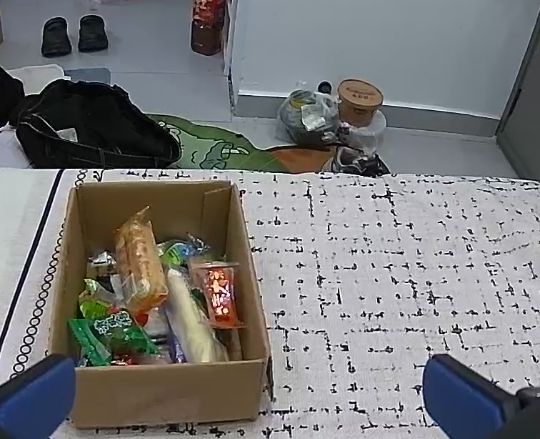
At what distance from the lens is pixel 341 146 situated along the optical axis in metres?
1.493

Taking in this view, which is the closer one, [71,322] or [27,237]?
[71,322]

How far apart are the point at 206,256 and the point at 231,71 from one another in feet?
4.319

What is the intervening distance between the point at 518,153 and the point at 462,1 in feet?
1.736

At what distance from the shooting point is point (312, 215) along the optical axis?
612 mm

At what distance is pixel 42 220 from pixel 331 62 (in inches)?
47.18

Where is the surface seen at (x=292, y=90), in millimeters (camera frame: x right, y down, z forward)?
(71, -401, 1621)

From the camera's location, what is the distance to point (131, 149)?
1.224m

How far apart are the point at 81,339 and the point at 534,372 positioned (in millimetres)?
422

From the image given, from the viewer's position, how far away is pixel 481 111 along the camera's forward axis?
169.1 cm

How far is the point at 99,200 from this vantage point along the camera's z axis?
0.471 metres

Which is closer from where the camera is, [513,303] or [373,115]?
[513,303]

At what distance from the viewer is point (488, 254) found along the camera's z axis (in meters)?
0.583

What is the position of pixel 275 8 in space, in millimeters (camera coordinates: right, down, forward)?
(19, -604, 1439)

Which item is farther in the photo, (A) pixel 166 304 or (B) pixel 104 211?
(B) pixel 104 211

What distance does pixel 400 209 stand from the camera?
62.6cm

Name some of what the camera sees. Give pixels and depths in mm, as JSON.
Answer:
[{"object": "bed", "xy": [435, 269], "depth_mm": 564}, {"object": "bag", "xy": [95, 130], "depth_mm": 1162}]

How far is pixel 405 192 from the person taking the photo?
65.2cm
